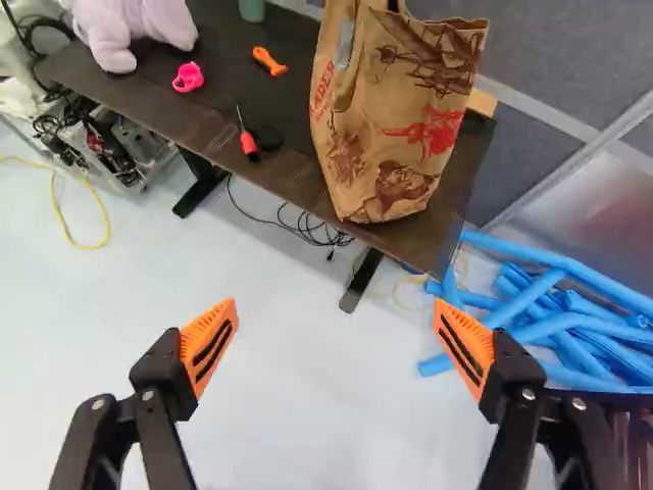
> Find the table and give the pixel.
(x=449, y=226)
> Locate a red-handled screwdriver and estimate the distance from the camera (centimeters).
(x=247, y=146), 48.4 centimetres
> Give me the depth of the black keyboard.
I don't see the black keyboard anywhere in the frame.
